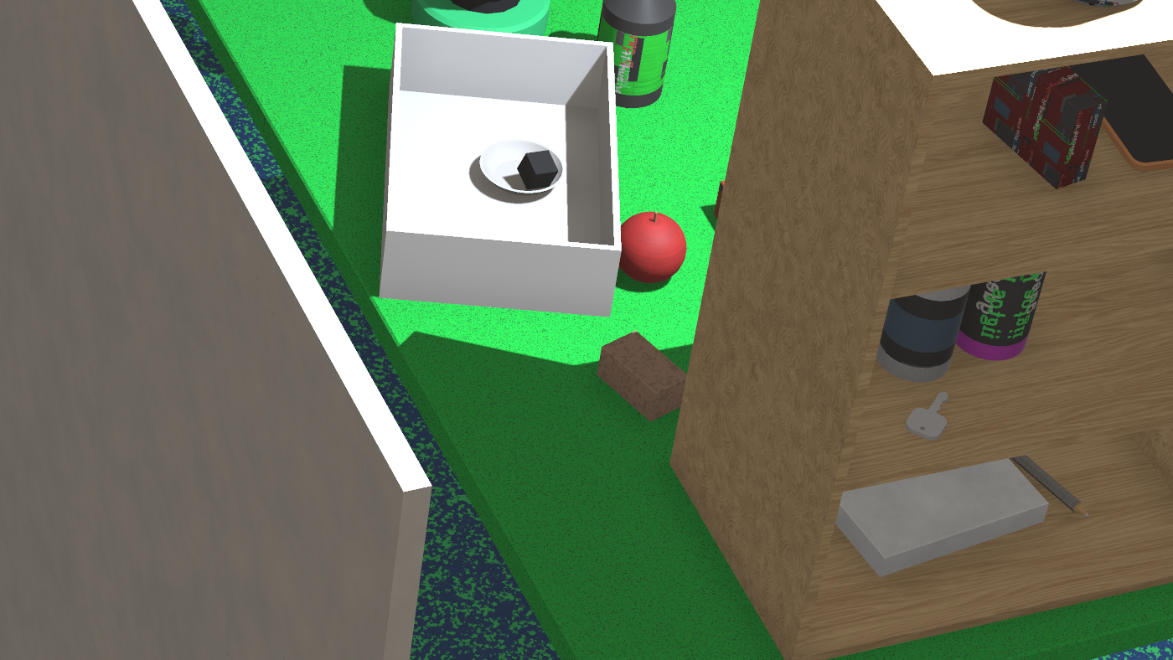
- From this vantage point, how far off is the key at (928, 420)? In m, please.
- Approximately 2.44 m.
- Quick one: depth of the spot at pixel (949, 85)? In m, please.
- Approximately 2.45 m.
- Distance of the bowl at (508, 161) from the lens? In m, please.
- Approximately 2.93 m.
